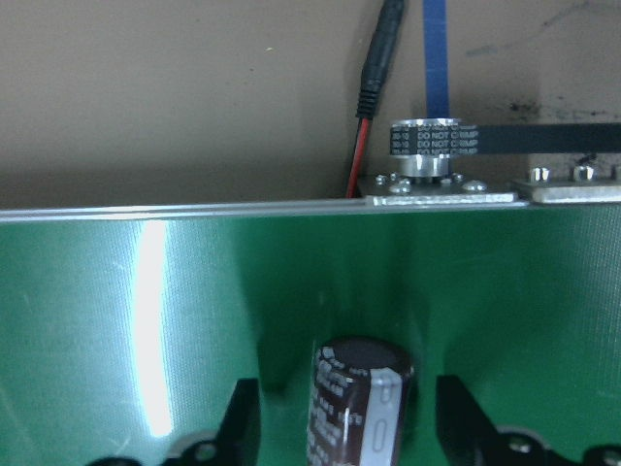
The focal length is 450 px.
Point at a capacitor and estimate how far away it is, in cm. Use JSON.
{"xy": [361, 409], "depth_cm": 13.2}
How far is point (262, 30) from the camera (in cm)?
19.7
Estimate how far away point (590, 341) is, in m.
0.153
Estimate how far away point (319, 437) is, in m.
0.138
